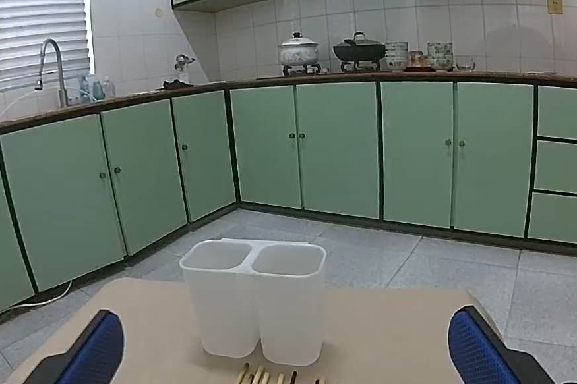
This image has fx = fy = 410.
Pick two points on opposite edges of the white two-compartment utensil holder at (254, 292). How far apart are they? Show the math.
Physical span ≈ 14.3 cm
Opposite edges: (192, 299), (324, 305)
Apparent span = √((324 - 192)² + (305 - 299)²) = 132 px
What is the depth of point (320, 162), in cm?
215.0
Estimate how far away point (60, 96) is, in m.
1.889
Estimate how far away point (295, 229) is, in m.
2.173
